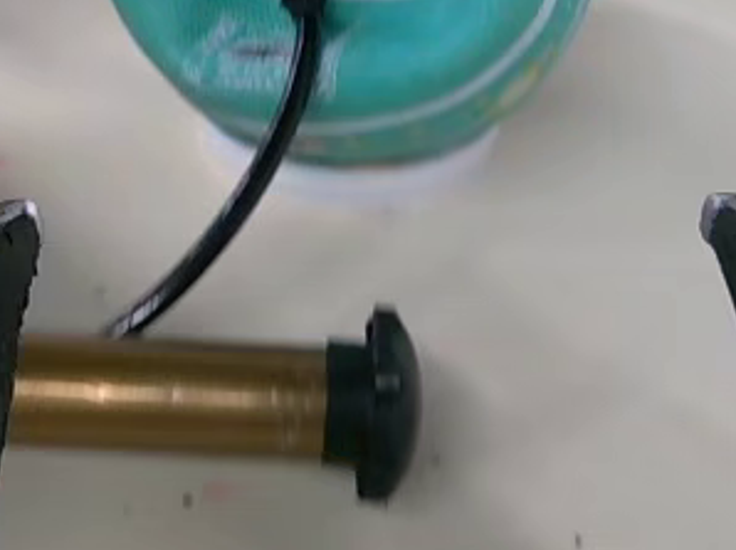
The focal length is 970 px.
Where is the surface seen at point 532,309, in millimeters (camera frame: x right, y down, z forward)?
(50, 10, 305)

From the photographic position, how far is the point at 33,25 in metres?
0.439

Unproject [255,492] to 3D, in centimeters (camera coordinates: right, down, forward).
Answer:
(-3.0, 5.6, 25.6)

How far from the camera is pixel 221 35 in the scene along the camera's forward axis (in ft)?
1.014

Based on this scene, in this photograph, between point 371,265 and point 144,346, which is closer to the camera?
point 144,346

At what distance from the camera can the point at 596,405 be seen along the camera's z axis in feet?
0.901

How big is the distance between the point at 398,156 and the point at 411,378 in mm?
95

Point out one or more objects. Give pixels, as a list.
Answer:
- low white ring (401, 183)

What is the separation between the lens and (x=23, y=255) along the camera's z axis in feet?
0.317

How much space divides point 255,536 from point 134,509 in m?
0.033

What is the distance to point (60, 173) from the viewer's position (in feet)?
1.171

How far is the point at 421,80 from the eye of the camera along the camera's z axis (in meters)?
0.287

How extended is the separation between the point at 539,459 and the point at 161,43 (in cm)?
17.7

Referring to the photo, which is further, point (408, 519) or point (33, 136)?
point (33, 136)

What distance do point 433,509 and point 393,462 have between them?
0.89 inches

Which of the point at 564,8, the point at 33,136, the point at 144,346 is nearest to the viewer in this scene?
the point at 144,346

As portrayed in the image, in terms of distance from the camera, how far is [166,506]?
0.252 metres

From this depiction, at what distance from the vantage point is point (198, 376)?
0.239 m
